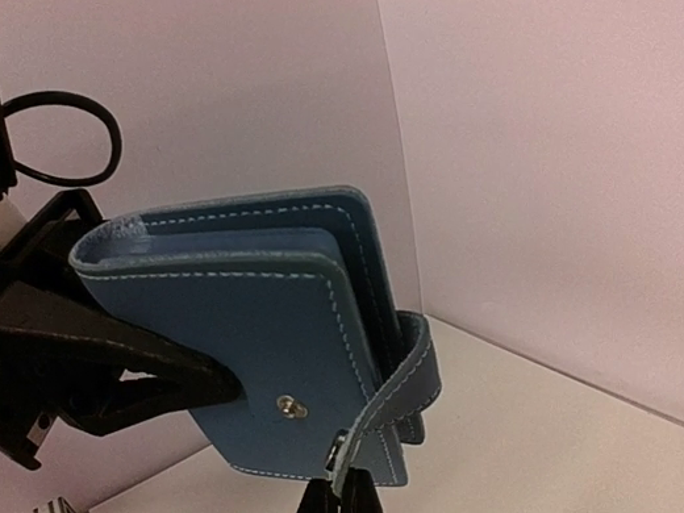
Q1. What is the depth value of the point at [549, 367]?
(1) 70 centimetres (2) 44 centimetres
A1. 1

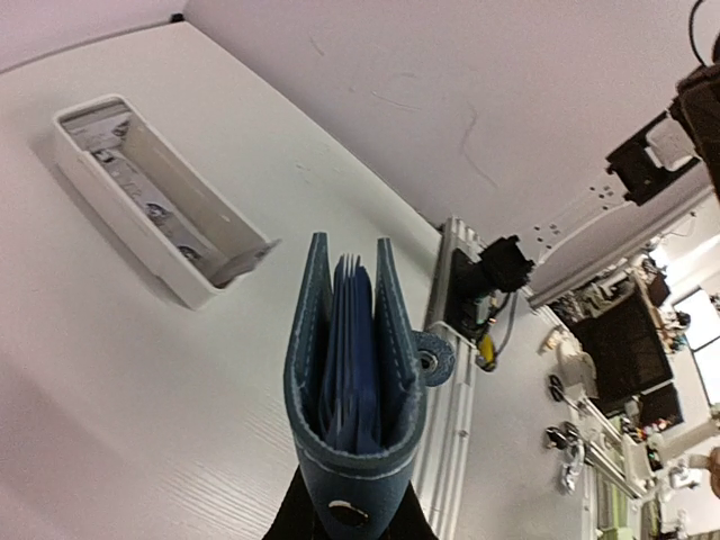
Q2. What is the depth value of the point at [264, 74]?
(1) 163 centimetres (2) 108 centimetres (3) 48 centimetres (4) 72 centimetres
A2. 4

